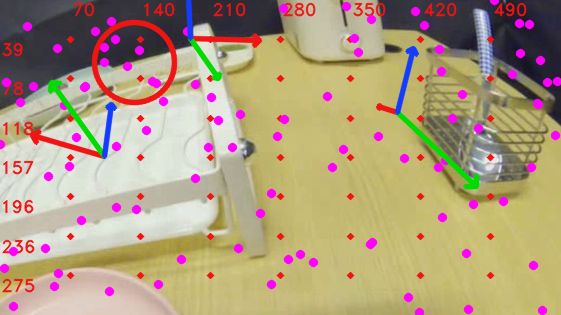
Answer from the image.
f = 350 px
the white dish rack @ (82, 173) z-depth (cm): 30.9
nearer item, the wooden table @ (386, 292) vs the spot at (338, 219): wooden table @ (386, 292)
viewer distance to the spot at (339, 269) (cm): 20.7
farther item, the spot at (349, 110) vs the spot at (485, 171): spot at (349, 110)
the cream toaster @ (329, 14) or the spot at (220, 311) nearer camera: spot at (220, 311)
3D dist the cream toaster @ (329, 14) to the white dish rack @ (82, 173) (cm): 38.3
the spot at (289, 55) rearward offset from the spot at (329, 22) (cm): 12.1
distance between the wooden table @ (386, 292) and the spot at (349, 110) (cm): 24.9
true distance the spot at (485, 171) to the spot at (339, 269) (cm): 15.3
